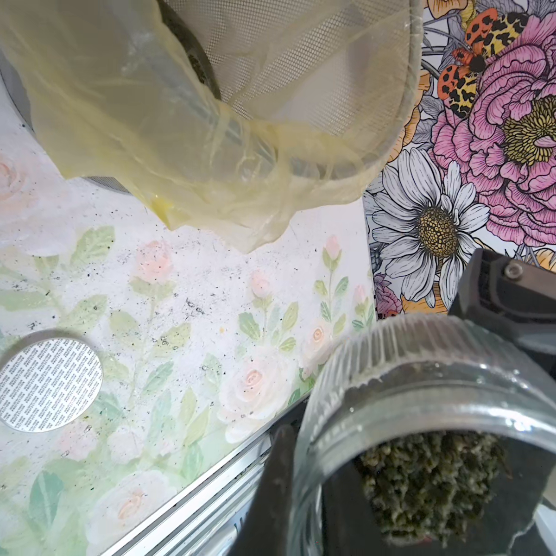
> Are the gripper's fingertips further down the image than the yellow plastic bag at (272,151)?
Yes
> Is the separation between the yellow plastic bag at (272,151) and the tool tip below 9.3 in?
Yes
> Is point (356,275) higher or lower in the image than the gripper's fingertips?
Higher
